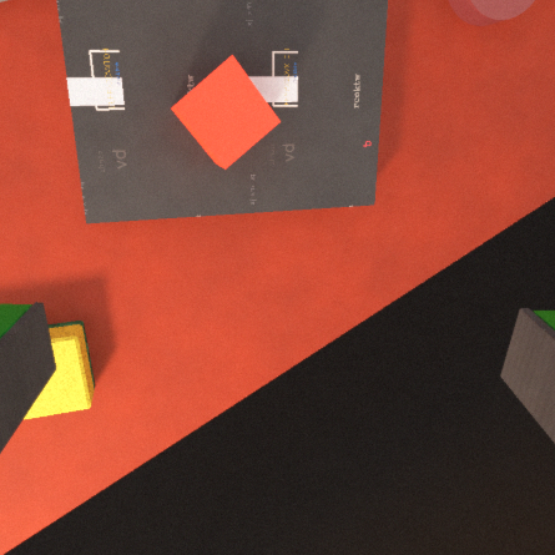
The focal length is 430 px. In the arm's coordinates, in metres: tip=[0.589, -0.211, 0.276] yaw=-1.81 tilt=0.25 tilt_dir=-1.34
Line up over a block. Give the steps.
Block: at (226, 114)
Going straight down, the gripper lands at: (193, 197)
Gap right in the picture ≈ 0.017 m
Gap up in the picture ≈ 0.050 m
Picture right, in the arm's axes = (cos(yaw), sin(yaw)) = (cos(-1.81), sin(-1.81)) = (-0.237, -0.972)
Picture up, in the arm's axes = (-sin(yaw), cos(yaw)) = (0.972, -0.237)
Move = gap right × picture right + gap up × picture up = 0.017 × (-0.237, -0.972) + 0.050 × (0.972, -0.237) = (0.045, -0.028) m
New position = tip + move = (0.589, -0.211) + (0.045, -0.028) = (0.634, -0.239) m
Length of the move = √(0.045² + (-0.028)²) = 0.053 m
Lined up already (within 0.02 m)? 0.053 ≥ 0.02, so no
